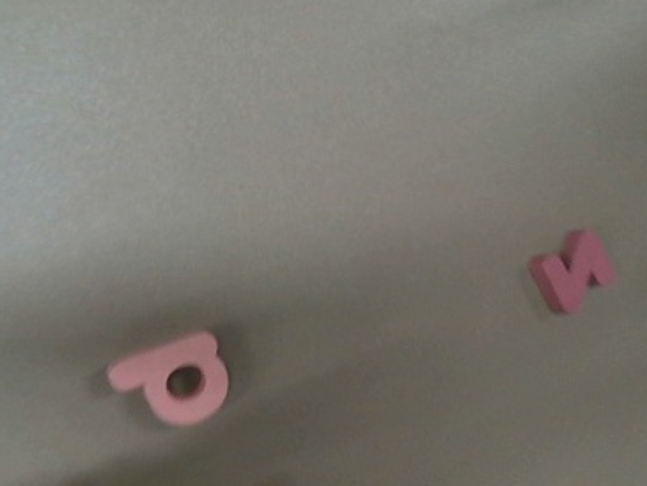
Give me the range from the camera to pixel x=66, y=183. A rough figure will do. I'd estimate 193 mm.
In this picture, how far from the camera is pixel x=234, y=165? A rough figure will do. Approximately 212 mm.
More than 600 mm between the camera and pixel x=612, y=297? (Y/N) N
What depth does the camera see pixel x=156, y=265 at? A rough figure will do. It's 203 mm away.
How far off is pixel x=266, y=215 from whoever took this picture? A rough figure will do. Pixel x=266, y=215 sits about 215 mm away.
